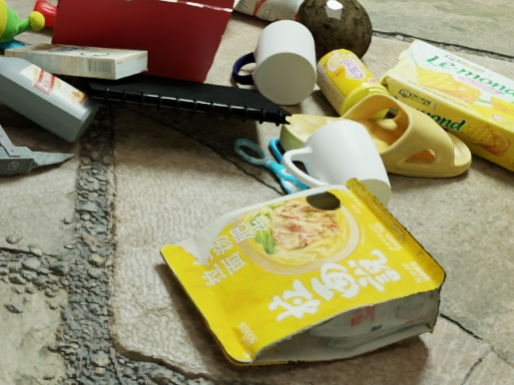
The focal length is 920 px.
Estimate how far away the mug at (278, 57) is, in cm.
122.2
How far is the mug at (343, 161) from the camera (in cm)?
101.3
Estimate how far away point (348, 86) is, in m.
1.177
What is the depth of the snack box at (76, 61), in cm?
108.1
